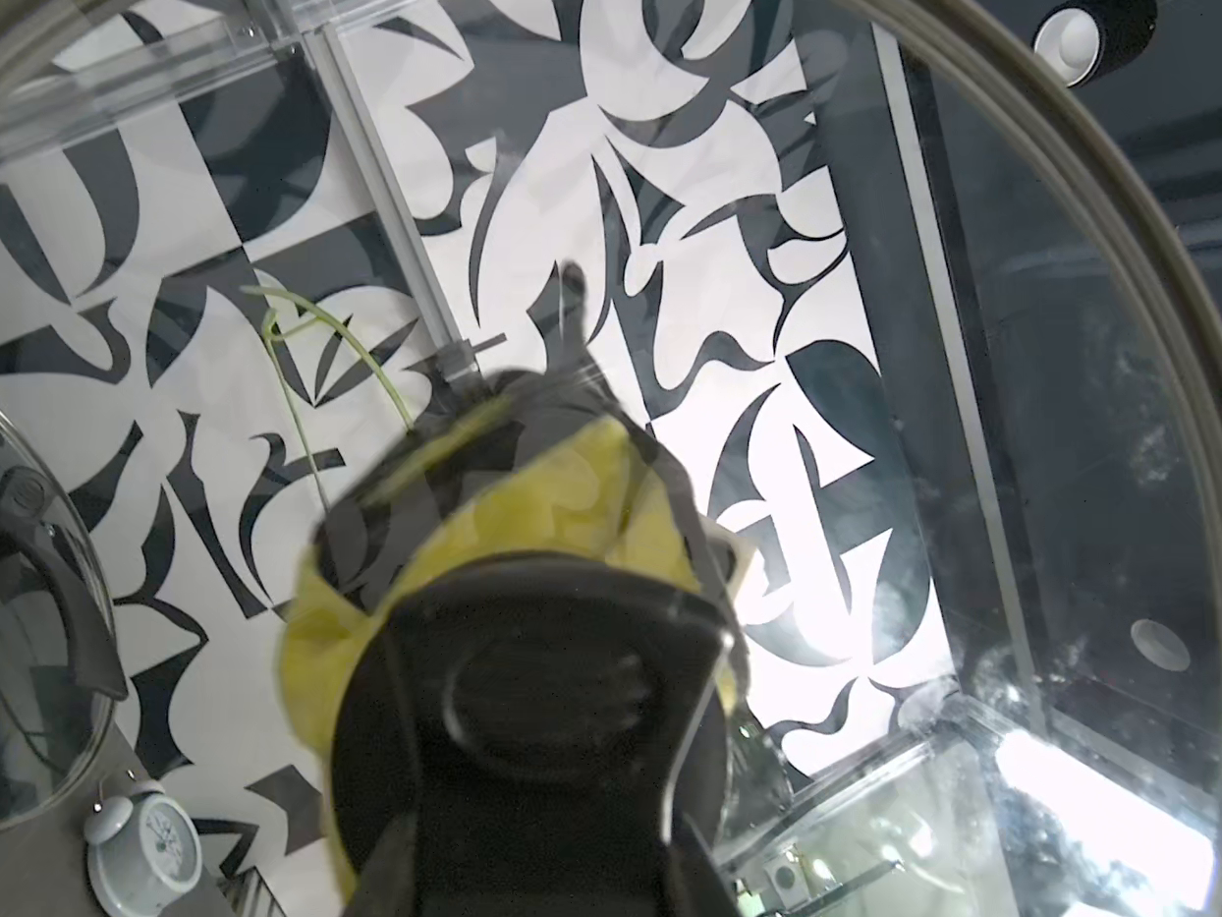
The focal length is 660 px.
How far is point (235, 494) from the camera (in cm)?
68.2
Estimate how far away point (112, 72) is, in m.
0.584
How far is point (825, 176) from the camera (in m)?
0.775
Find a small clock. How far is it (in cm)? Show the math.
Pixel: (140, 834)
Edges: (124, 797), (159, 913)
Size in pixels = √((159 − 124)² + (913 − 797)²) = 121 px
True size ≈ 9.4 cm
Distance from the camera = focal length × true size ÷ size in pixels = 660 × 9.4 ÷ 121 = 51.3 cm
